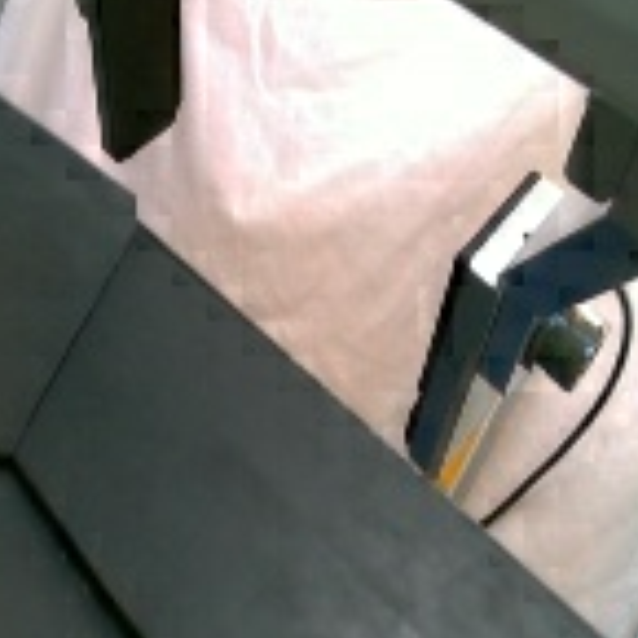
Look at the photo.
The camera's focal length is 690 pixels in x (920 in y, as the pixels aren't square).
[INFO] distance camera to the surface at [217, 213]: 68.5 cm.
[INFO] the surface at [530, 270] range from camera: 10.5 cm.
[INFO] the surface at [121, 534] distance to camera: 42.0 cm.
